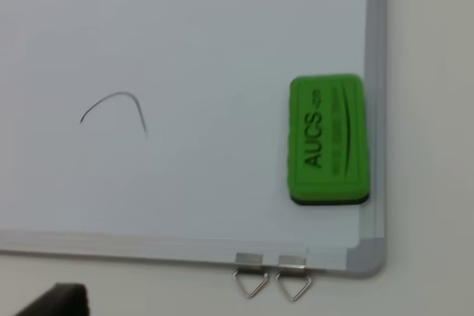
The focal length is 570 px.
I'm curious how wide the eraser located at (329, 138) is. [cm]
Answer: 5.9 centimetres
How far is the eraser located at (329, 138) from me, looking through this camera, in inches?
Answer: 17.1 inches
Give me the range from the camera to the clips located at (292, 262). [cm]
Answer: 39.8 centimetres
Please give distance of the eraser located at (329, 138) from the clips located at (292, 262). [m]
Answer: 0.099 metres
